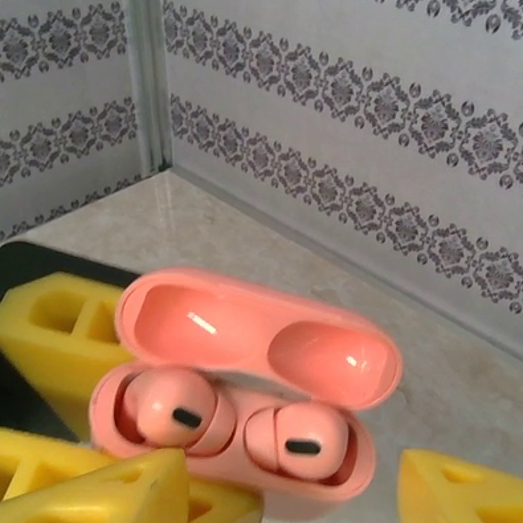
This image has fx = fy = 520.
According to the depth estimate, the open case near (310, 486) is 10 cm from the camera.
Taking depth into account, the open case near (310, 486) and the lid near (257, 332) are 3 cm apart.
